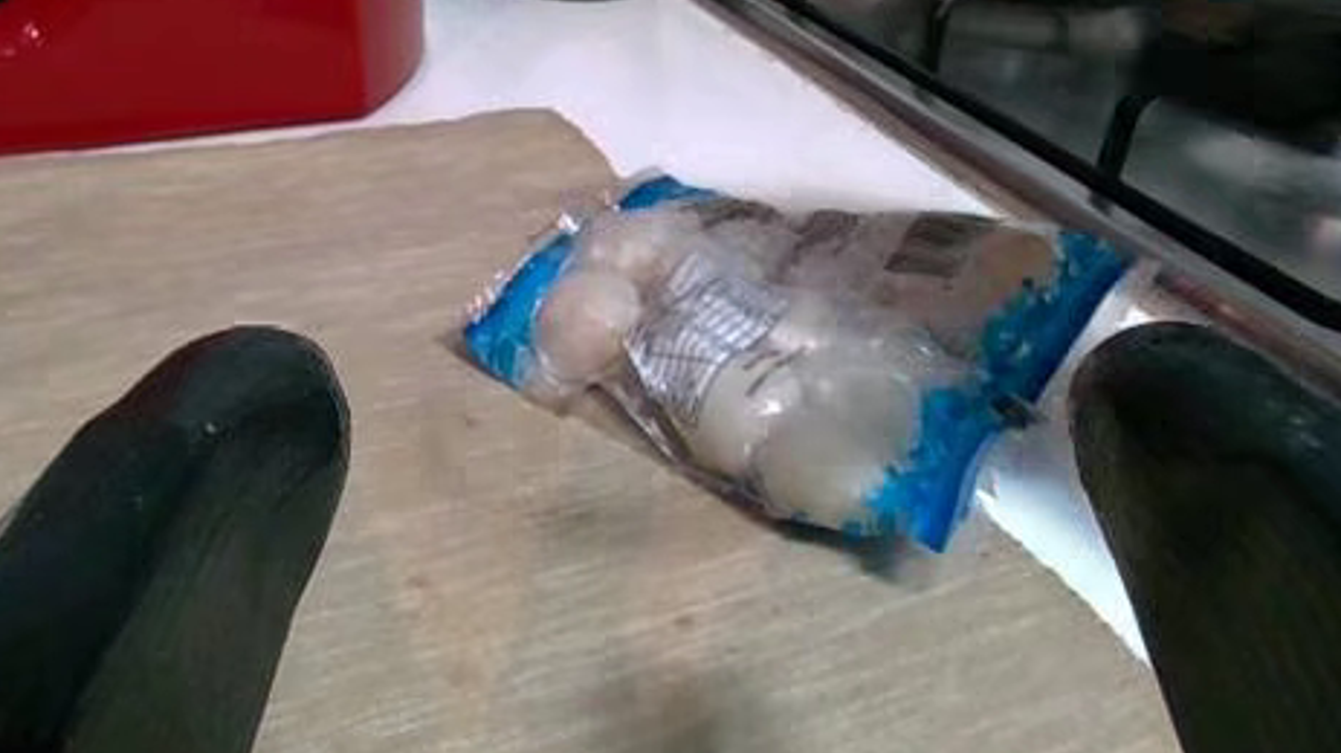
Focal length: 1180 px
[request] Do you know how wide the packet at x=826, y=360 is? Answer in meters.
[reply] roughly 0.127 m
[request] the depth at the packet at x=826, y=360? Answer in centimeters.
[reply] Its depth is about 23.9 cm.
